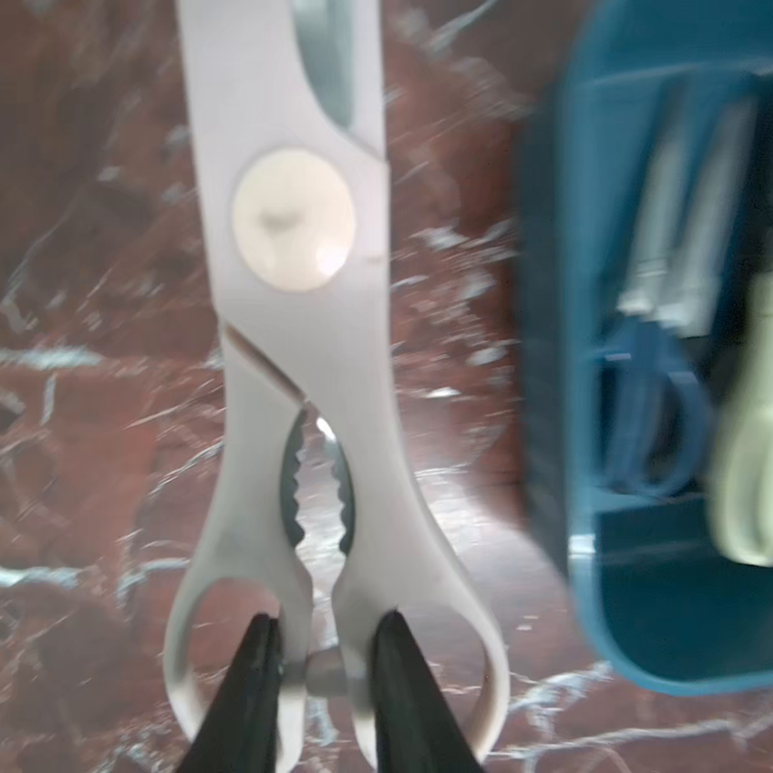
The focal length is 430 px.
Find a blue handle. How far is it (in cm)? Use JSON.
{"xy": [650, 363], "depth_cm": 18.2}
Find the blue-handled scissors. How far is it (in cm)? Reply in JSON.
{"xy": [667, 301], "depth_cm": 18.4}
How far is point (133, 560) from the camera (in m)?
0.216
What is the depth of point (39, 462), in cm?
20.6
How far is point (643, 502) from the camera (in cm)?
22.2
